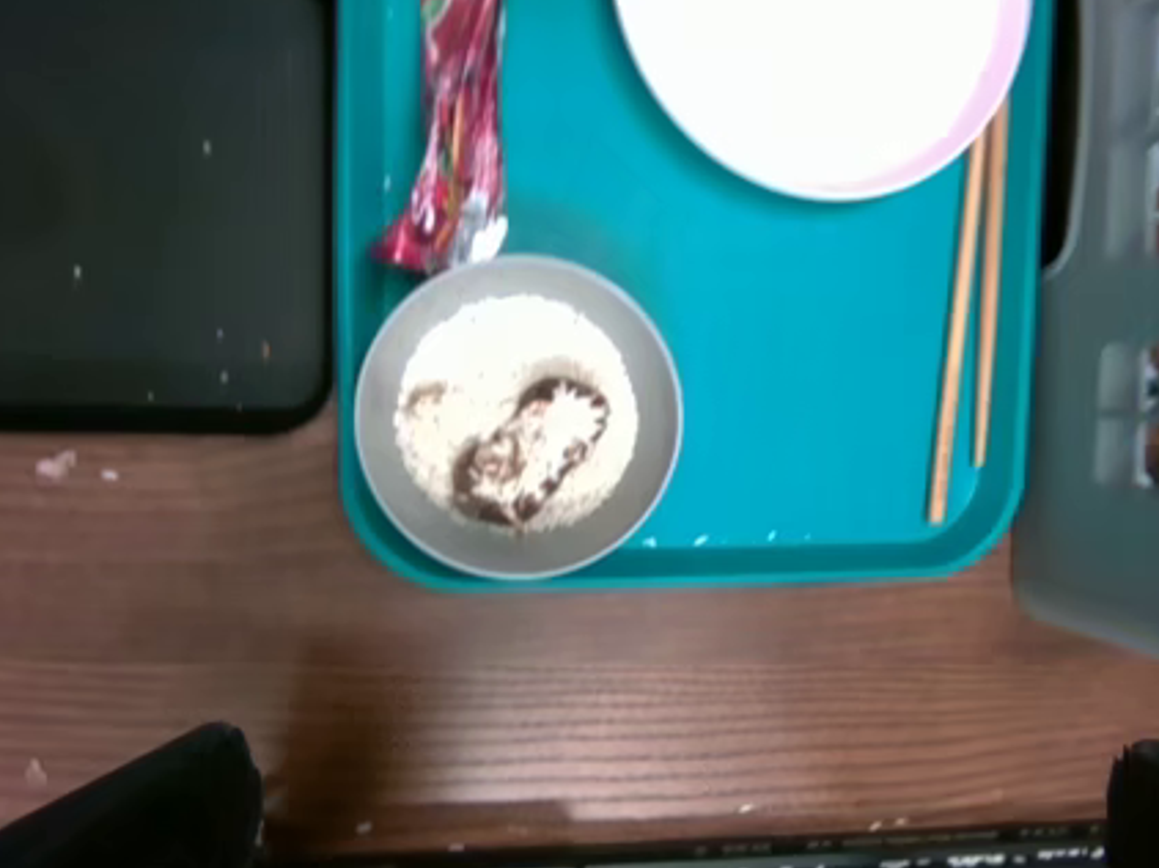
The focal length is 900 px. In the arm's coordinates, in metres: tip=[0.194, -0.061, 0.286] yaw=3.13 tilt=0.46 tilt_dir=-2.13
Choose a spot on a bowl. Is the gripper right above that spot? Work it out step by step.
Bowl: at (498, 553)
Spot straight below the gripper: (518, 498)
Offset right in the picture ≈ -0.008 m
Offset up in the picture ≈ -0.020 m
Picture right, in the arm's axes = (cos(yaw), sin(yaw)) = (cos(3.13), sin(3.13)) = (-1.000, 0.012)
Picture up, in the arm's axes = (-sin(yaw), cos(yaw)) = (-0.012, -1.000)
Move = offset right · picture right + offset up · picture up = -0.008 · (-1.000, 0.012) + (-0.020) · (-0.012, -1.000) = (0.008, 0.020) m
New position = tip + move = (0.194, -0.061) + (0.008, 0.020) = (0.202, -0.041) m
Distance to move = √(0.008² + 0.020²) = 0.022 m
Lined up (within 0.02 m)? 0.022 ≥ 0.02, so no
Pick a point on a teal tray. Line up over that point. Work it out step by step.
Teal tray: at (789, 289)
Spot straight below the gripper: (518, 498)
Offset right in the picture ≈ 0.121 m
Offset up in the picture ≈ 0.088 m
Picture right, in the arm's axes = (cos(yaw), sin(yaw)) = (cos(3.13), sin(3.13)) = (-1.000, 0.012)
Picture up, in the arm's axes = (-sin(yaw), cos(yaw)) = (-0.012, -1.000)
Move = offset right · picture right + offset up · picture up = 0.121 · (-1.000, 0.012) + 0.088 · (-0.012, -1.000) = (-0.122, -0.087) m
New position = tip + move = (0.194, -0.061) + (-0.122, -0.087) = (0.072, -0.148) m
Distance to move = √((-0.122)² + (-0.087)²) = 0.150 m
Lined up to begin with (within 0.02 m)? 0.150 ≥ 0.02, so no
